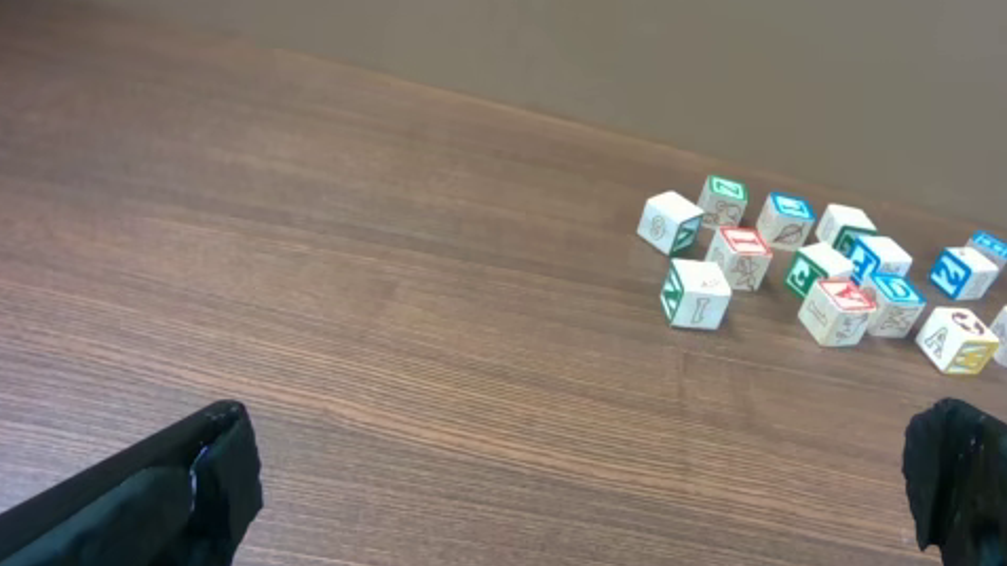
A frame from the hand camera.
the white wooden cube located at (670,220) width estimate (centimeters) ... 3.8
estimated width of the cat cube located at (957,341) (centimeters) ... 4.2
object width the blue-edged cube located at (965,273) (centimeters) ... 4.2
